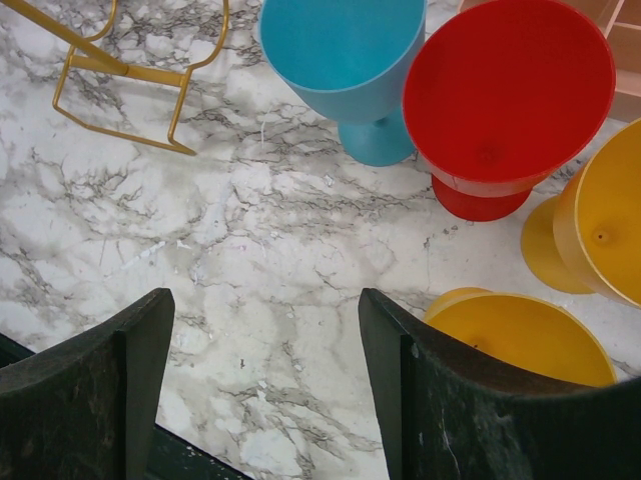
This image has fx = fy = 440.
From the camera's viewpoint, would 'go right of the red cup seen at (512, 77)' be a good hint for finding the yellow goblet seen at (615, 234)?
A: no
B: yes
B
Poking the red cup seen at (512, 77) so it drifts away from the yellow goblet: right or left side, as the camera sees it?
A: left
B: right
B
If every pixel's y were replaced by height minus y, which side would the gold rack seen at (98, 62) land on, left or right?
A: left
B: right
A
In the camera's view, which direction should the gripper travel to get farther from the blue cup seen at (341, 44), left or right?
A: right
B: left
B
